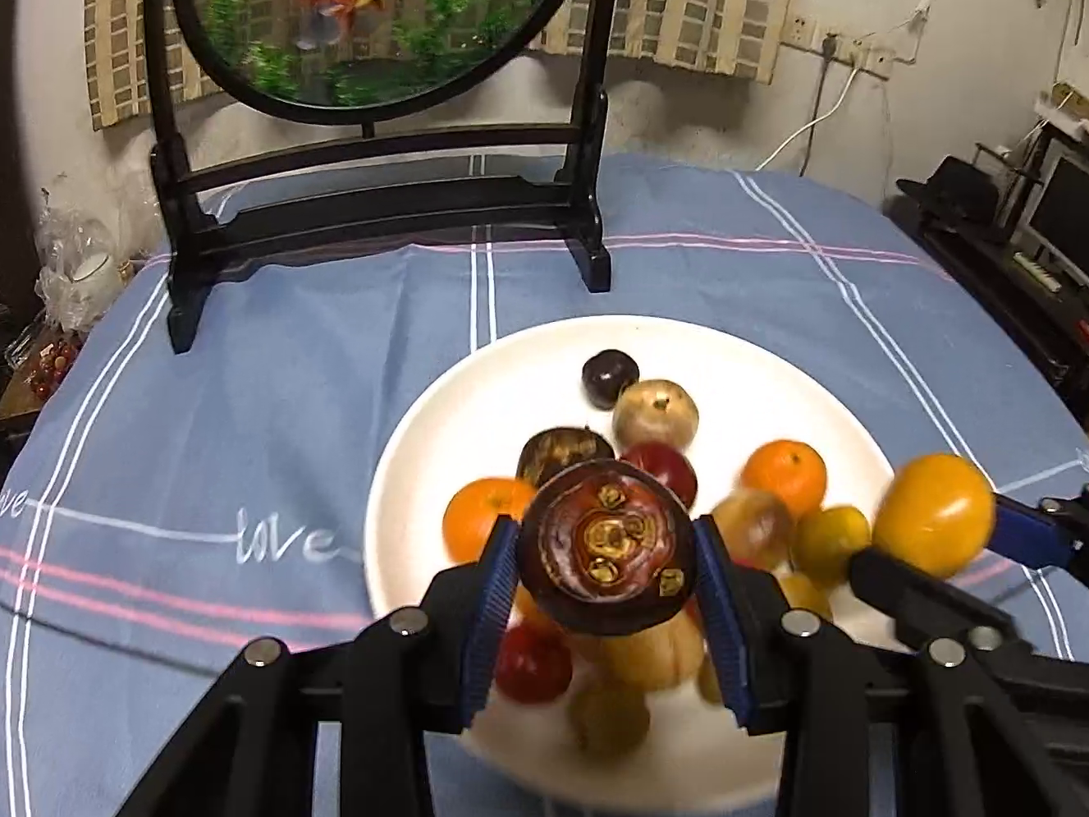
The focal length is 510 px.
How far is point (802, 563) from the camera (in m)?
0.204
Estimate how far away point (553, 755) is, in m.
0.143
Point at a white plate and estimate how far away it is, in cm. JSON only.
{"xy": [440, 436], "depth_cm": 23.3}
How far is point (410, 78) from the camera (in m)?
0.288
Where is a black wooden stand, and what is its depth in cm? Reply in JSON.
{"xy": [371, 207], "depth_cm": 34.6}
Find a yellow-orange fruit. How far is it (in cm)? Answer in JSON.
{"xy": [936, 514], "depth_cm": 11.0}
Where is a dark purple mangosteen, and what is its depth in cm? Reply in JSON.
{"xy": [608, 553], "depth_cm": 10.2}
